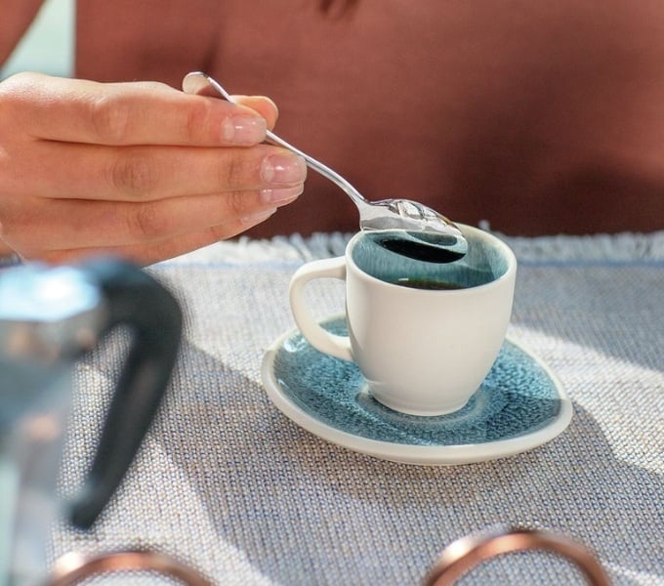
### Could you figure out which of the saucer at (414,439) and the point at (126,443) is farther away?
the saucer at (414,439)

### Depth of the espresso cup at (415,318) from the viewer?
roughly 53.8 centimeters

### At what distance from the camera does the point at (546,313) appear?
roughly 66.3 centimeters

